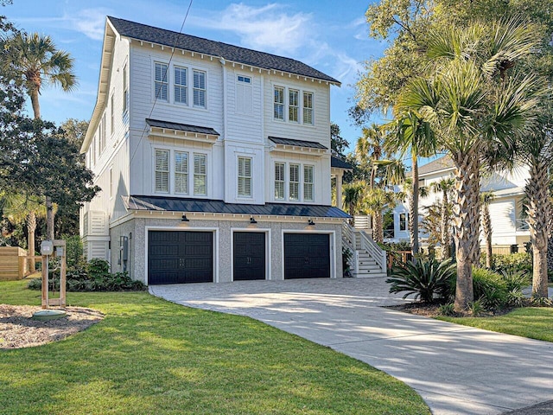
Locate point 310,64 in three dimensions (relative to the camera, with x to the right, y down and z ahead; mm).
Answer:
(1804, -7559, 24078)

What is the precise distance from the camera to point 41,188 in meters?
11.9

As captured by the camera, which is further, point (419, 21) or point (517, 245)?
point (517, 245)

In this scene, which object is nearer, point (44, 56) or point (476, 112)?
point (476, 112)

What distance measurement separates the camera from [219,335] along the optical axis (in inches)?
302

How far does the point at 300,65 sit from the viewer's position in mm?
23203

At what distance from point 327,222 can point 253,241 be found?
3704mm

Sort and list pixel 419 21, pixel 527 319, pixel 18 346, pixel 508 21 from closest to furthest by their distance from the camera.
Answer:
pixel 18 346, pixel 527 319, pixel 508 21, pixel 419 21

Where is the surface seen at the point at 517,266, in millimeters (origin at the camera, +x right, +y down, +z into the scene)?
(12019, 2956, 22750)

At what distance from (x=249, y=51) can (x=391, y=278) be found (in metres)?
14.4

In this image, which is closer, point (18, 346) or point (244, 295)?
point (18, 346)

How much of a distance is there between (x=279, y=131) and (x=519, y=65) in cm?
1065

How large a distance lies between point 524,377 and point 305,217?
46.8ft

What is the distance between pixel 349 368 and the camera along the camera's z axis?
5.97 metres

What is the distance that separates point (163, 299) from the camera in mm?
12812

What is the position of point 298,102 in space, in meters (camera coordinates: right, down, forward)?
(1.03, -4.92, 21.36)

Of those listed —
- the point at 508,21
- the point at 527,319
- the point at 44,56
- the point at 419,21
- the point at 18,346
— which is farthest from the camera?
the point at 44,56

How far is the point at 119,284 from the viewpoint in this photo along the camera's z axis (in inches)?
607

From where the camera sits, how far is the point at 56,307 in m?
10.6

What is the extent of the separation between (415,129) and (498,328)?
14.9 feet

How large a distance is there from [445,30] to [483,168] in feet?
14.2

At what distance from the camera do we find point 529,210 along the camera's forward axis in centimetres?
1277

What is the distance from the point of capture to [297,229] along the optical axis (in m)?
20.1
